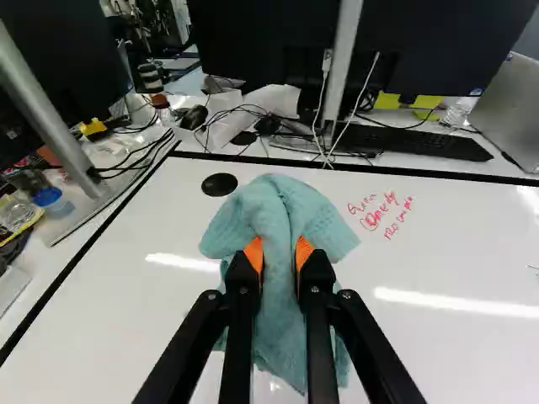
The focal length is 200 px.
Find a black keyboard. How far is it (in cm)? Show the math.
Position in the image: (360, 138)
Edge pixels: (342, 136), (486, 151)
Size in pixels = √((486 − 342)² + (151 − 136)²) = 145 px
Physical size ≈ 40.9 cm
Depth = focal length × physical size ÷ size in pixels = 200 × 40.9 ÷ 145 = 56.4 cm
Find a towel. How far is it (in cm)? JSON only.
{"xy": [278, 208], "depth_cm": 15.9}
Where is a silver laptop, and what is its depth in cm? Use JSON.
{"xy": [497, 113], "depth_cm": 59.9}
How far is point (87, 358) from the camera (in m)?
0.253
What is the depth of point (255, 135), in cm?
64.3
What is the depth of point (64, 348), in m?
0.257
